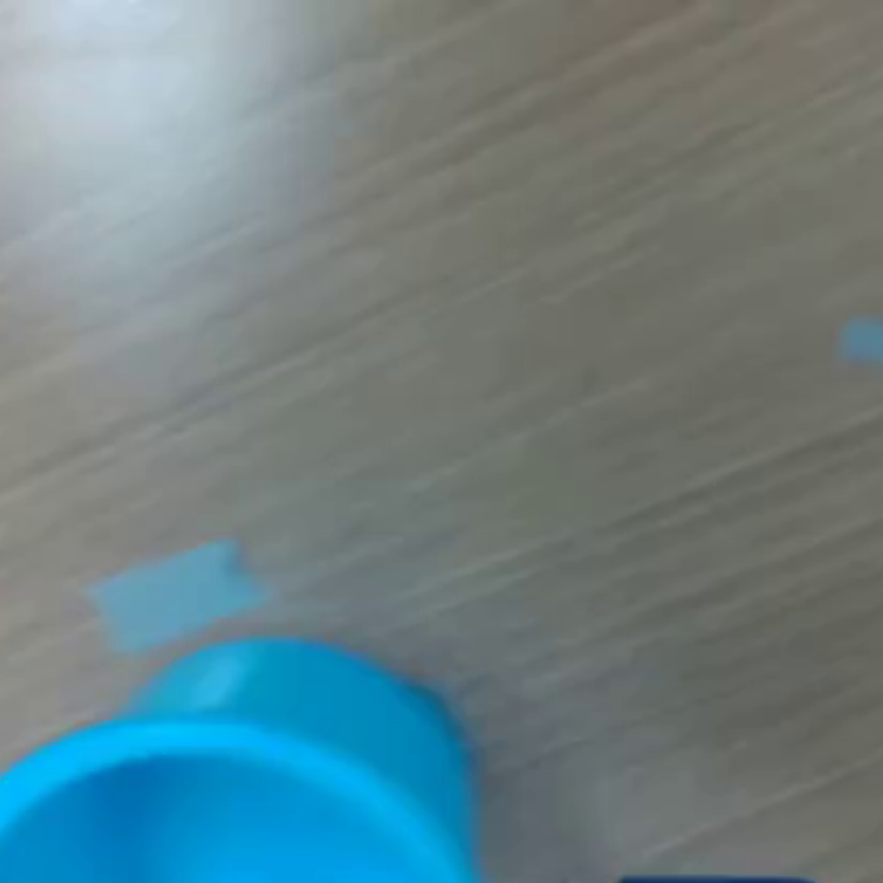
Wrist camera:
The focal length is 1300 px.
Is the width of the small bluish fleck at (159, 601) over 3 cm? Write 1 for yes and 0 for no.
Answer:
0
To be placed on the blue cup, does the small bluish fleck have to go down or up in the frame?
Answer:
down
Must the small bluish fleck go left or right to be in the horizontal centre of the picture?
Answer:
right
Would moving the blue cup left or right bring it to the horizontal centre of the image?
Answer:
right
